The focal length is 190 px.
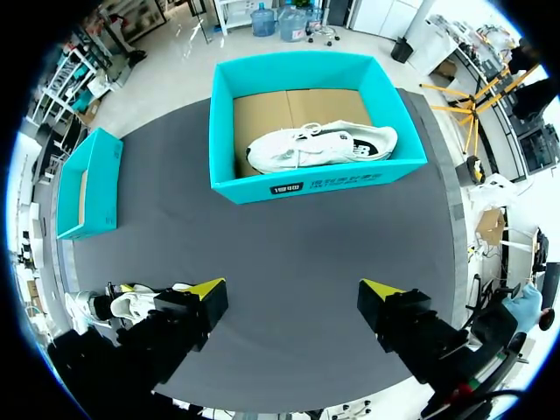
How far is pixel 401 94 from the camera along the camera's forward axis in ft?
1.44

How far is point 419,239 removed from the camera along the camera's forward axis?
39.0 cm

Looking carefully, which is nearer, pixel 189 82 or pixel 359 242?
pixel 359 242

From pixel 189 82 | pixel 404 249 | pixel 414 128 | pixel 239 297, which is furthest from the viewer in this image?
pixel 189 82

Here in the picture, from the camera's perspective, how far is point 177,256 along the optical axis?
363mm

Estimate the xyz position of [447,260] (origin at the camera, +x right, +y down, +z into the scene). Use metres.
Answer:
(0.449, 0.132, 0.387)

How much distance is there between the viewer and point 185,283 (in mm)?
356

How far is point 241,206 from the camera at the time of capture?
38.1 cm

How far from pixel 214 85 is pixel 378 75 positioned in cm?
36.3

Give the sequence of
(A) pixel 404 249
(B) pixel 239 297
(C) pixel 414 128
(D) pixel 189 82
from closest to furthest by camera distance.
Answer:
(C) pixel 414 128 < (B) pixel 239 297 < (A) pixel 404 249 < (D) pixel 189 82

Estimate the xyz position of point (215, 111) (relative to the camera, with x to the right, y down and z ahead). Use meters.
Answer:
(-0.137, -0.181, 0.263)

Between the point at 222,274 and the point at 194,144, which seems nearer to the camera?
the point at 222,274

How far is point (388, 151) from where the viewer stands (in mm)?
297

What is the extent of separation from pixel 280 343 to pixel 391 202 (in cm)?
42.3

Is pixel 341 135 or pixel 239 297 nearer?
pixel 341 135

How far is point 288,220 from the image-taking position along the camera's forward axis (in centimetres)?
38.2

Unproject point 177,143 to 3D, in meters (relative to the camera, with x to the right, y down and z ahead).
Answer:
(-0.311, -0.190, 0.391)

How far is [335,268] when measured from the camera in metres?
0.38

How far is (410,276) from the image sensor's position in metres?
0.38

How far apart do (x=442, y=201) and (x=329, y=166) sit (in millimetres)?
409

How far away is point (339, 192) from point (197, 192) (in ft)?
1.05

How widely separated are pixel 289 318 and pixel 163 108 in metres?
2.00

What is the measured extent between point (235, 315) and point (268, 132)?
1.397 ft
